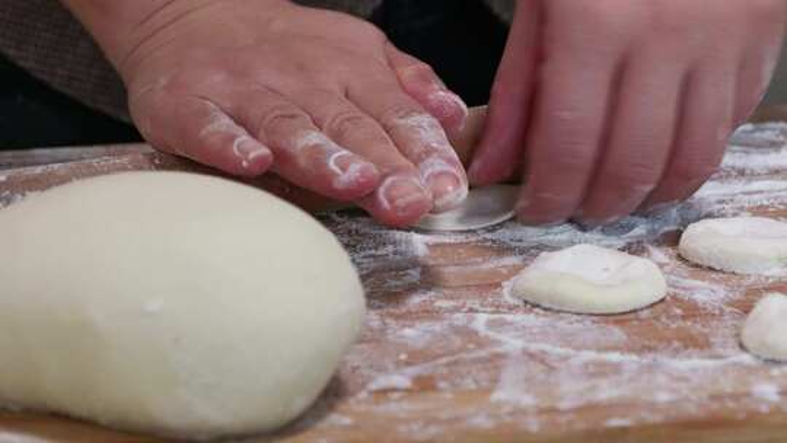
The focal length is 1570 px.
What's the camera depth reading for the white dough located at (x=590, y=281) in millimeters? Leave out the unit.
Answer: 510
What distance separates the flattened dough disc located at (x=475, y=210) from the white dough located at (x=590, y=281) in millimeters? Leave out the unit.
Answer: 82
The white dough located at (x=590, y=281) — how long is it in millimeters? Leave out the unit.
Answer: 49
